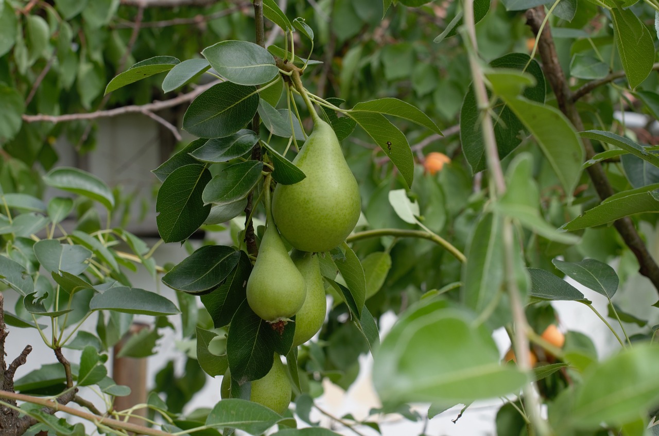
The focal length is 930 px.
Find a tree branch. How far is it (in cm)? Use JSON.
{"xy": [121, 110], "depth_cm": 115.9}
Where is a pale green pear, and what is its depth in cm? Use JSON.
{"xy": [318, 195], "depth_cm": 62.4}
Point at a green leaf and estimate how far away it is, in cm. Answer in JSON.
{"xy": [441, 360], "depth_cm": 43.2}
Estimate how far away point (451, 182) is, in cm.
146.1
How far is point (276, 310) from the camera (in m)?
0.609
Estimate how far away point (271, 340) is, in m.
0.664
